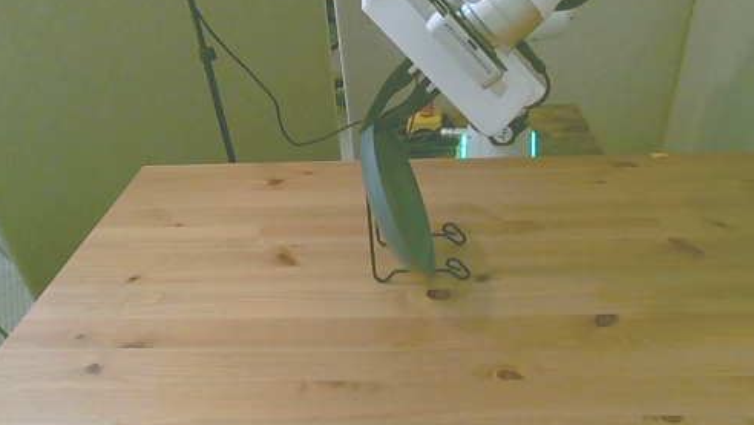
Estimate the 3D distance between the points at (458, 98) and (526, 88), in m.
0.071
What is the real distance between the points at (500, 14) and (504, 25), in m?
0.012
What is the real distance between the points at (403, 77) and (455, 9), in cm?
8.6
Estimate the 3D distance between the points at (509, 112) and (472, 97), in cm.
4.3
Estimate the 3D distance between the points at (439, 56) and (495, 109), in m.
0.083
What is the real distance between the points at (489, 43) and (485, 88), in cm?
4.7
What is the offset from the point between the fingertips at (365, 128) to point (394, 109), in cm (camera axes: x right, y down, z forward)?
3.3, -1.7, -2.3
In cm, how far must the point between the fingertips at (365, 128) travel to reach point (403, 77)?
7.6
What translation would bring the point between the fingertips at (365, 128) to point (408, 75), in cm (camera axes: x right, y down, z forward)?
4.8, -5.0, -4.1
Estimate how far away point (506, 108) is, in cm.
63.4
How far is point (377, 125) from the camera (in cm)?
65.8
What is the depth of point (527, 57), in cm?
62.2
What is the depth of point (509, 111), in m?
0.635
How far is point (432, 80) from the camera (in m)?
0.627
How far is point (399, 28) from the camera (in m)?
0.604
